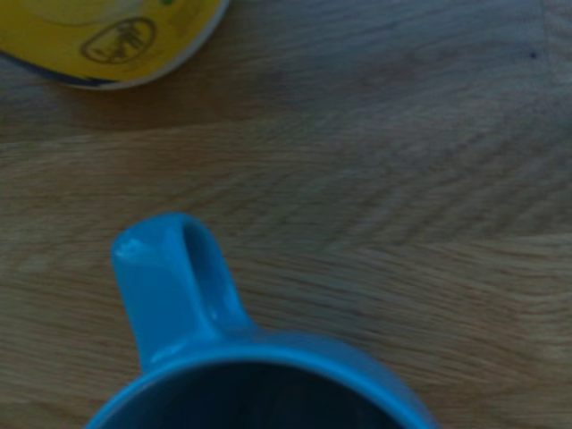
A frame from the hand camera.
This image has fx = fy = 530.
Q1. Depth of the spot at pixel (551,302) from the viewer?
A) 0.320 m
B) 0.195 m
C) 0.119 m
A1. B

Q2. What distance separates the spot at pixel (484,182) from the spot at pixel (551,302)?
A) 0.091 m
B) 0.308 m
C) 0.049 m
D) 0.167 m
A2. C

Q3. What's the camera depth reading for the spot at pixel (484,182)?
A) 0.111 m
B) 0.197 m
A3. B

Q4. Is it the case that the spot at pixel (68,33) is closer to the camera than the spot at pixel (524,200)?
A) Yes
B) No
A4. A

